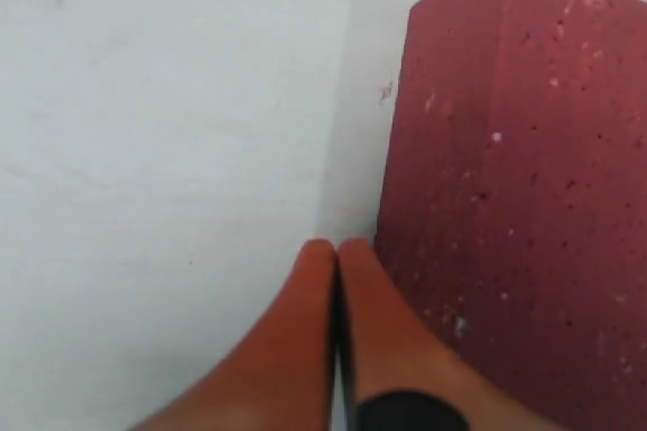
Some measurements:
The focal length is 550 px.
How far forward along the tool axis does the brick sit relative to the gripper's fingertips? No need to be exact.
Approximately 2 centimetres
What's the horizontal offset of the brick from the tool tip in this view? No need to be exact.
Right 5 centimetres
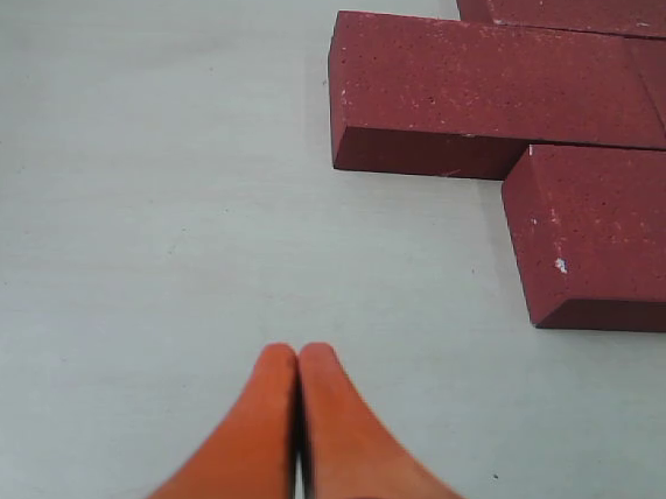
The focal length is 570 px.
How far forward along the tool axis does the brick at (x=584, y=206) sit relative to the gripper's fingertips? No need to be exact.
Approximately 26 centimetres
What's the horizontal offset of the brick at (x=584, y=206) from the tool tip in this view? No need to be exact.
Right 19 centimetres
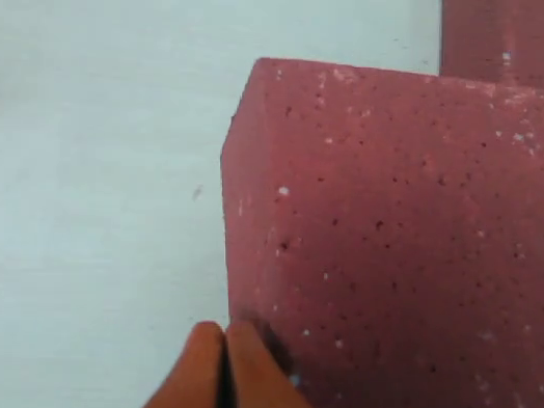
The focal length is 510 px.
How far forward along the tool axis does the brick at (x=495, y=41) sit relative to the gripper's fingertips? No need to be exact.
Approximately 16 centimetres
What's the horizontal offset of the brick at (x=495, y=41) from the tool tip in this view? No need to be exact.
Right 13 centimetres
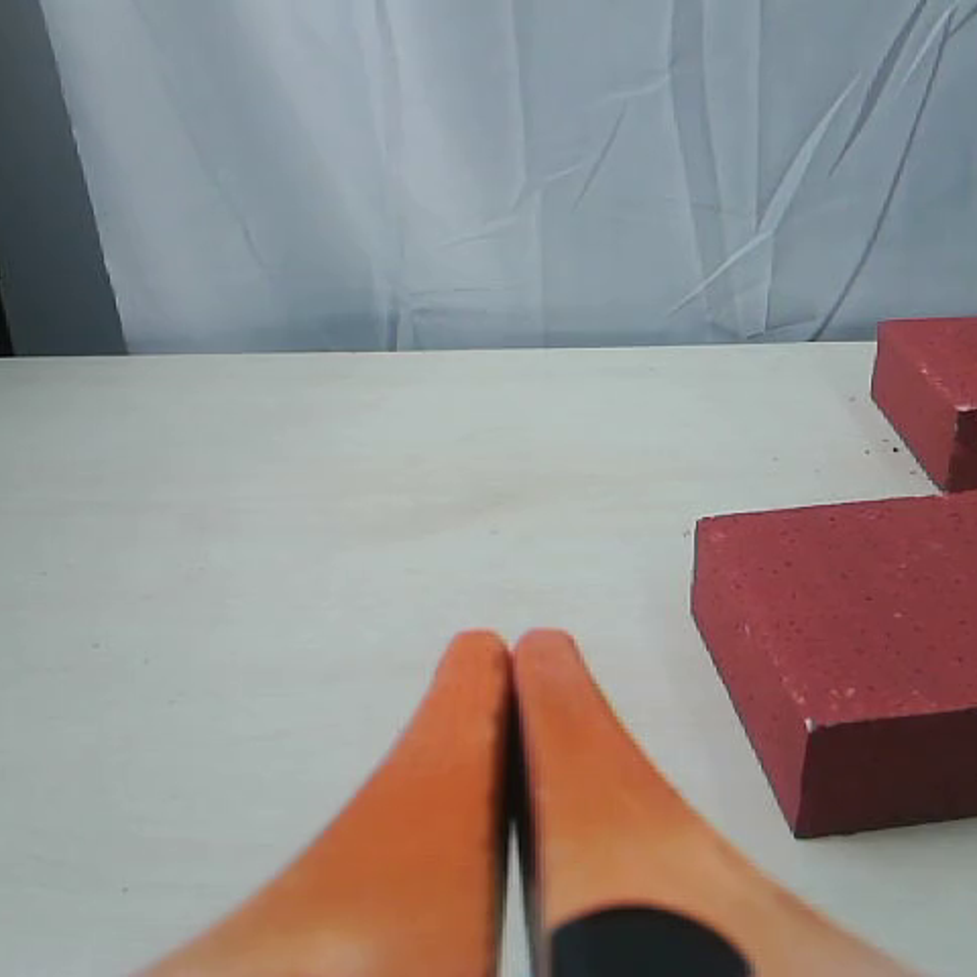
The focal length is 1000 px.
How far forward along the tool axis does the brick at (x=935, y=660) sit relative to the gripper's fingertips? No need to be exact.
Approximately 18 centimetres
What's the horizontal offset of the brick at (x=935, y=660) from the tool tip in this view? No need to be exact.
Right 14 centimetres
